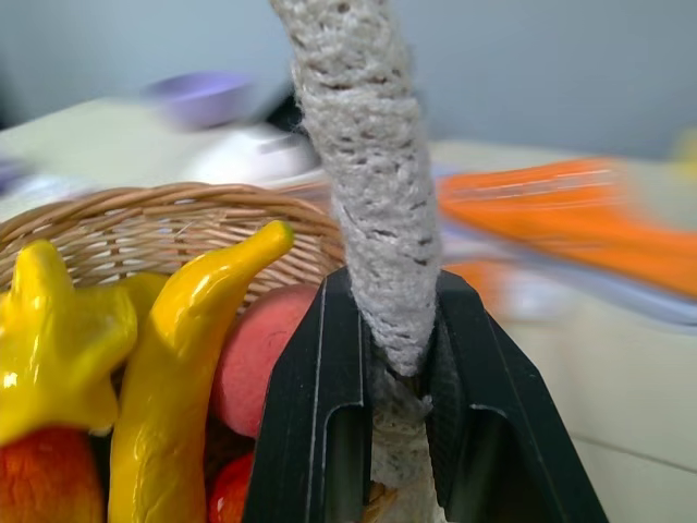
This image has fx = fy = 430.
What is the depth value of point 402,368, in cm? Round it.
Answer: About 7 cm.
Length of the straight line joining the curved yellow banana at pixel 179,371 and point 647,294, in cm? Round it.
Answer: About 28 cm.
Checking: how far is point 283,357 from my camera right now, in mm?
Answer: About 62 mm.
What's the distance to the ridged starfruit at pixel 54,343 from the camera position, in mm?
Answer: About 122 mm.
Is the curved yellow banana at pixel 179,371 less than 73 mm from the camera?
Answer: No.
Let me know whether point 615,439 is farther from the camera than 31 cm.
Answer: No.
